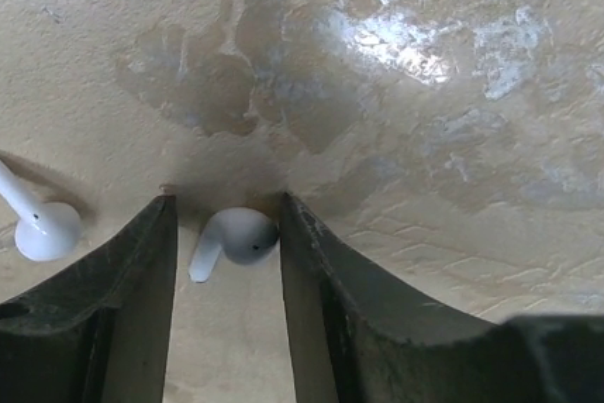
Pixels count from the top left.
Q1. Does the small white stemmed plastic earbud seen at (244, 233) lie closer than 0.02 m to the tips of the claw?
A: No B: Yes
A1. B

